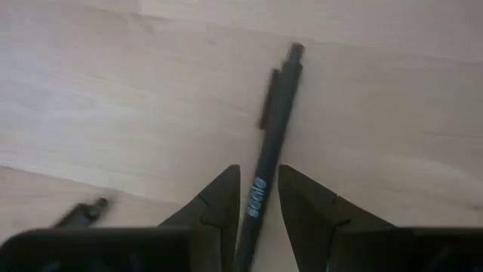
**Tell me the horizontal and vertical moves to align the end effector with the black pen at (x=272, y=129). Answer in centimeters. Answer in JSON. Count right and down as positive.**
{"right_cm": 0.5, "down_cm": -1.5}

